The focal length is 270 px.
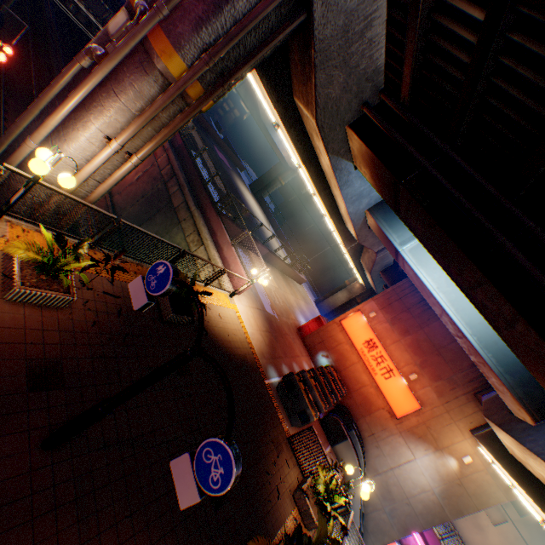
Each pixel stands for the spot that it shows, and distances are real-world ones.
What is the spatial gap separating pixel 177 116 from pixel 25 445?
6.83m

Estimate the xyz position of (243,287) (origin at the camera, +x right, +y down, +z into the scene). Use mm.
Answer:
(-1389, 725, 13266)

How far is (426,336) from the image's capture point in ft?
56.0

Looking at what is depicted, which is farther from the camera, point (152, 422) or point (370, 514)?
point (370, 514)

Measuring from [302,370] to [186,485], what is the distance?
1128 cm

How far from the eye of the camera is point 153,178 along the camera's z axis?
1908cm

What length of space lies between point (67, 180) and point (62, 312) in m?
2.69

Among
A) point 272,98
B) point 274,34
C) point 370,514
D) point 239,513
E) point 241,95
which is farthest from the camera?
point 241,95

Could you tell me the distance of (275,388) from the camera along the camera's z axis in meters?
12.1

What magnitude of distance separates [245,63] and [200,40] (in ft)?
3.12

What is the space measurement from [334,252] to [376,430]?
1337 inches

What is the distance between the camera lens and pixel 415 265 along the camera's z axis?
37.1 ft

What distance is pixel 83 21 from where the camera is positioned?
22547mm

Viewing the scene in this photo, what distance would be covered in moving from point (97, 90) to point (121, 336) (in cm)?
560

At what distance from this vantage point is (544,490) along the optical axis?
26.6 ft

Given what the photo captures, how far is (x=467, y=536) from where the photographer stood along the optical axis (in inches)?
1251

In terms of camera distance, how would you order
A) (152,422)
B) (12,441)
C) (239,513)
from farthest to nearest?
(239,513) → (152,422) → (12,441)

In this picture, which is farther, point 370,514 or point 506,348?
point 370,514

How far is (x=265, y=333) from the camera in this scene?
14.8 metres

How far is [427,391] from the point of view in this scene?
53.7ft

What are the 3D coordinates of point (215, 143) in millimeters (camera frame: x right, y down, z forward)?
(-8108, -18198, 38438)

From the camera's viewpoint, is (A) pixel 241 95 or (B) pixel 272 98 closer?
(B) pixel 272 98

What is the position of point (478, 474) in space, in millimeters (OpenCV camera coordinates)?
(10972, 10791, 14539)
